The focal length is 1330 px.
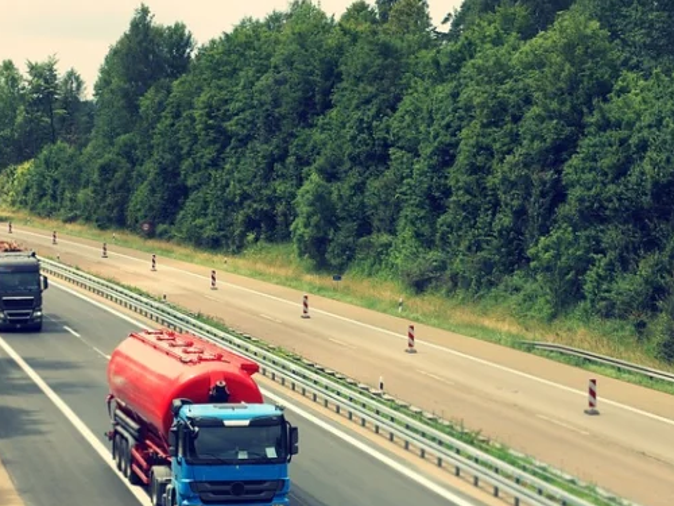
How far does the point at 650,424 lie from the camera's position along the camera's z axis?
1588 inches

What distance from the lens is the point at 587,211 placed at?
213ft

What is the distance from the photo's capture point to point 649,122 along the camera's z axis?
61038mm

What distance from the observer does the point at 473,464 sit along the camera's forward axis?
3209cm

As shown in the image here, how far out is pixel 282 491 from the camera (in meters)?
26.6

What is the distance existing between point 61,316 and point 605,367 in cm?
2807

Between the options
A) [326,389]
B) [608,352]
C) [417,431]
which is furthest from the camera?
[608,352]

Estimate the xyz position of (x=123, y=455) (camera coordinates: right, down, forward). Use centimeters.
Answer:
(-528, 501, 3291)

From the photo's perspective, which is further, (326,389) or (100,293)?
(100,293)

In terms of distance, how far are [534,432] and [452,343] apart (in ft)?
66.2

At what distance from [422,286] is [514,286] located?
940 cm

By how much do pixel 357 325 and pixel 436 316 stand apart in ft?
24.4

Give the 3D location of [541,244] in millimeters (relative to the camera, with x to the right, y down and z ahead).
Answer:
(10311, -406, 66672)

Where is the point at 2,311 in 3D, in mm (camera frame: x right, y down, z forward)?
(-14786, 2590, 59341)

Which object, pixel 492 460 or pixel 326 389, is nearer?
pixel 492 460

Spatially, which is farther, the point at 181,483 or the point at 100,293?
the point at 100,293

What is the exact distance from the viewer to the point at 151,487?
30590 millimetres

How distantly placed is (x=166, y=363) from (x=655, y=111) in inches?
1446

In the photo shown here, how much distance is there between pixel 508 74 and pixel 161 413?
49.6 meters

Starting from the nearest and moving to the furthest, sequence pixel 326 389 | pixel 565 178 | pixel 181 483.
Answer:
pixel 181 483, pixel 326 389, pixel 565 178

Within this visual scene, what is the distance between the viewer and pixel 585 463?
34.4 meters

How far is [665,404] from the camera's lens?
44.1 m

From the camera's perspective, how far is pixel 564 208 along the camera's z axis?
67.2 meters
